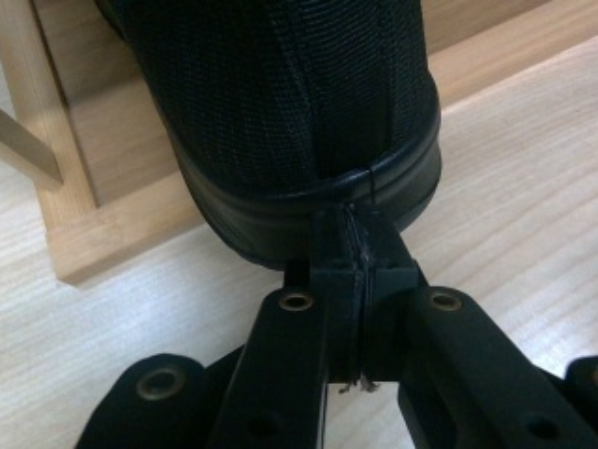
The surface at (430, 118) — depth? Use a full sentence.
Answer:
Looking through the camera, the surface at (430, 118) is about 4.1 in away.
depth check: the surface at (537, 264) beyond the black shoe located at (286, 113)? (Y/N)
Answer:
Y
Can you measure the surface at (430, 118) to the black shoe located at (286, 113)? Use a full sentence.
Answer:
The Euclidean distance from the surface at (430, 118) to the black shoe located at (286, 113) measures 1.5 in.
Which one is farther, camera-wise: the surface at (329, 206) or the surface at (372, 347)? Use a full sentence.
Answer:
Ranking the surface at (329, 206) and the surface at (372, 347) by depth, the farther comes out as the surface at (329, 206).
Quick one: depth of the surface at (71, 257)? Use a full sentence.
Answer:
The surface at (71, 257) is at a depth of 6.0 in.
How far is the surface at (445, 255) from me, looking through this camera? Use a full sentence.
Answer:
From where the picture was taken, the surface at (445, 255) is about 5.8 in away.
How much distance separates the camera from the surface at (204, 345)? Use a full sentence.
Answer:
The range from the camera to the surface at (204, 345) is 5.6 in.
